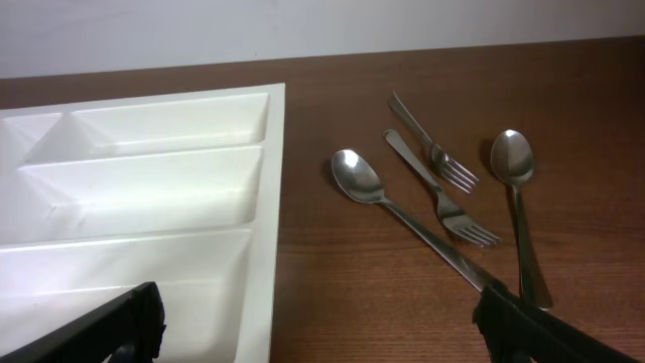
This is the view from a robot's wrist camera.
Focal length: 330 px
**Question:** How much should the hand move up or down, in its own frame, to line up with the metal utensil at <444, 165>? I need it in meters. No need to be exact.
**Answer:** 0.06 meters down

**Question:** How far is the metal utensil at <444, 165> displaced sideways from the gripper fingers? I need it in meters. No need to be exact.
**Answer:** 0.13 meters right

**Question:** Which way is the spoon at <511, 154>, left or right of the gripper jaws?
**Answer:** right

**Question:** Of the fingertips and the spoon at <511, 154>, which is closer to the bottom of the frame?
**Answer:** the fingertips

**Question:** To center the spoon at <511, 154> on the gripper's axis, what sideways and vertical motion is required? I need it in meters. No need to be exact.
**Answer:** 0.19 meters right / 0.04 meters down

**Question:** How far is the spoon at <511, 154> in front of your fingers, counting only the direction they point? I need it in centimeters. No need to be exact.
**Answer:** 24 centimeters

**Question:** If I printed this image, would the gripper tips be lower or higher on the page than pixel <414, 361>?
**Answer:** higher

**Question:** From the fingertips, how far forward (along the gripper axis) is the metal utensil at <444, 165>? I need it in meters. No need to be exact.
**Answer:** 0.25 meters

